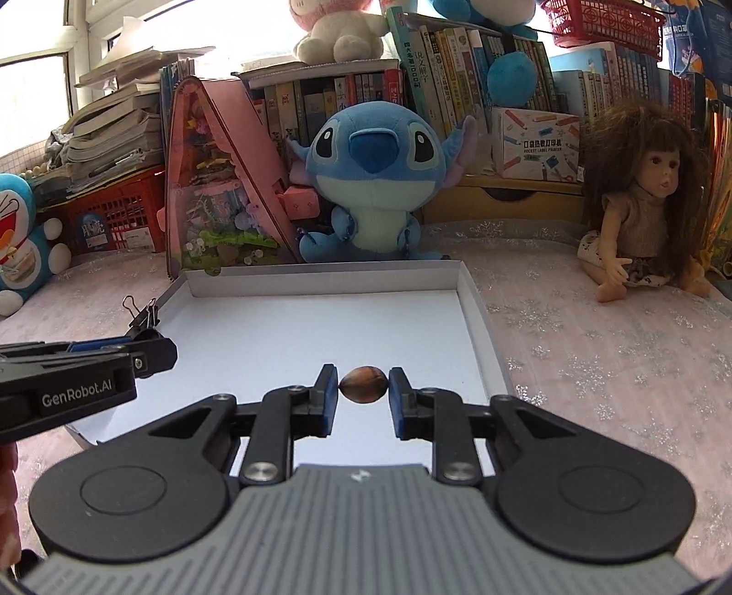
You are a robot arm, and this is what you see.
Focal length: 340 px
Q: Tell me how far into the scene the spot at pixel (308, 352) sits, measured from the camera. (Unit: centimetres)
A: 27
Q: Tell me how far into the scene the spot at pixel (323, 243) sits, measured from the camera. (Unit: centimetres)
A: 35
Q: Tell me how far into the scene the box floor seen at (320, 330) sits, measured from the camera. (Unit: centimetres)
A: 29
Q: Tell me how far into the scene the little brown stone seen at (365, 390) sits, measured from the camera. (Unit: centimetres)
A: 14
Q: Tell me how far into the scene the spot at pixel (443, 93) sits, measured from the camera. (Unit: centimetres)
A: 41
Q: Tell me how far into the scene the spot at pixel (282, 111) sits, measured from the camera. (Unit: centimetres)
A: 42
